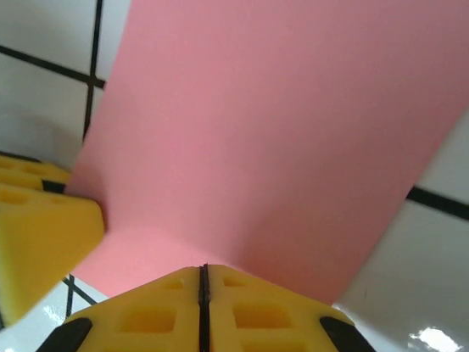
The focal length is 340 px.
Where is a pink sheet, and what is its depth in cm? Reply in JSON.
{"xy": [287, 88], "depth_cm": 8.9}
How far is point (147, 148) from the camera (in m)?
0.114
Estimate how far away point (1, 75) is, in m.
0.166
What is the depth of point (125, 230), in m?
0.124
